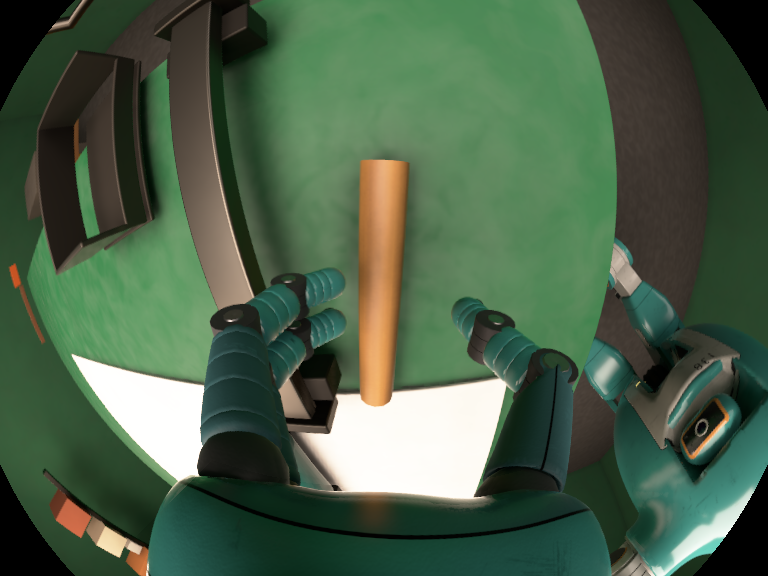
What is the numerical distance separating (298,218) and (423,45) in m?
0.145

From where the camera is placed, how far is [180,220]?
0.540ft

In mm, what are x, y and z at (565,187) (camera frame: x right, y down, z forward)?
(128, -71, 138)

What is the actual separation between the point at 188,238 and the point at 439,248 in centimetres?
20.6

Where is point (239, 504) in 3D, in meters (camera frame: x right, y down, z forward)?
(-0.020, 0.030, 0.022)

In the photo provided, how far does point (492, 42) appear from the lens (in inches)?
3.96

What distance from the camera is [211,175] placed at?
101mm

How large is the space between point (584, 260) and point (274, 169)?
0.790ft

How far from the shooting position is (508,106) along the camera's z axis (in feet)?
0.396

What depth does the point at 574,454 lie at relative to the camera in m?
1.616

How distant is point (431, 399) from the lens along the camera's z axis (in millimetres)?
216

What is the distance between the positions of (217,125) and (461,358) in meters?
0.235

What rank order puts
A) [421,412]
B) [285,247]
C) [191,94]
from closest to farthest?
[191,94], [285,247], [421,412]

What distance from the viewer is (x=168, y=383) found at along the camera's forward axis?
25.6cm

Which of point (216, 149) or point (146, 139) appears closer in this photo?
point (216, 149)

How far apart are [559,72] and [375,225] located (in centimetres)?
17.7

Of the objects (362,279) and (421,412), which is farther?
(421,412)

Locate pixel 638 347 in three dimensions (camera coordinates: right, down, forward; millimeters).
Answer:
(1706, 399, 1062)

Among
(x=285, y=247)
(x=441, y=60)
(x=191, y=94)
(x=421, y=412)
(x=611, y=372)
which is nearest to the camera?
(x=191, y=94)

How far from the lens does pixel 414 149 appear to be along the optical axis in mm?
139

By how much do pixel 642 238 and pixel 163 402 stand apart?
5.937 ft

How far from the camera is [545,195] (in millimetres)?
143

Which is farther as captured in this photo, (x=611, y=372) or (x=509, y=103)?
(x=611, y=372)
